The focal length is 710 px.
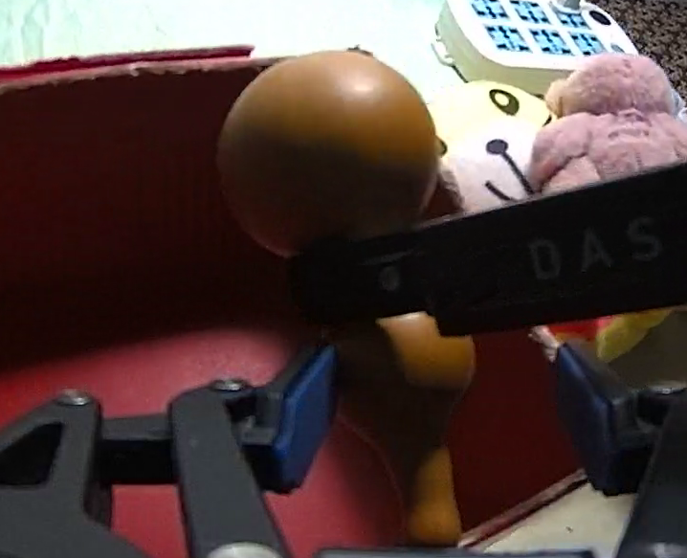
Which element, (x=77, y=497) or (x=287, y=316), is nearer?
(x=77, y=497)

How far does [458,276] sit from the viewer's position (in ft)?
0.363

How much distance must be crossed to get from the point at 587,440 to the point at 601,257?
3.9cm

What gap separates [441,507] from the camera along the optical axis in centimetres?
15.4

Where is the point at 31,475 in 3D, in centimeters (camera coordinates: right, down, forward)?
(-4.5, 2.9, 9.2)

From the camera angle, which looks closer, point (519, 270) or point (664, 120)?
point (519, 270)

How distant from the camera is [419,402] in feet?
0.496

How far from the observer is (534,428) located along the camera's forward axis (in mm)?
227

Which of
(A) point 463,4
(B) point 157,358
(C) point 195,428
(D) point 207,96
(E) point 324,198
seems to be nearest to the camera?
(C) point 195,428

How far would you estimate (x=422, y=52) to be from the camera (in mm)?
519

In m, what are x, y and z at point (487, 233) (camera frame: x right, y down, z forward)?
(0.021, -0.007, 0.105)

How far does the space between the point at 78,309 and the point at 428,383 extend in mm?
224

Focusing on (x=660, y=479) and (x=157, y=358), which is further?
(x=157, y=358)

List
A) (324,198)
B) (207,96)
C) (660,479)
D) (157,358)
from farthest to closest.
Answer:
(157,358), (207,96), (324,198), (660,479)

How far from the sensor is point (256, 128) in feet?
0.498

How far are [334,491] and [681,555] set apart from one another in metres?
0.250

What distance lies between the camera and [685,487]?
0.240 ft

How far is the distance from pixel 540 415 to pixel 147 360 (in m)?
0.180

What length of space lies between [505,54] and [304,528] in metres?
0.360

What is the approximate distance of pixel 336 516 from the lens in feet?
0.965

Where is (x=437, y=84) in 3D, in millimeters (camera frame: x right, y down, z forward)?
(67, -141, 501)

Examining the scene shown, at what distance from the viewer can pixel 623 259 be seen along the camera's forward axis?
0.294 feet

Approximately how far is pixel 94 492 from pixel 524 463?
0.176 meters
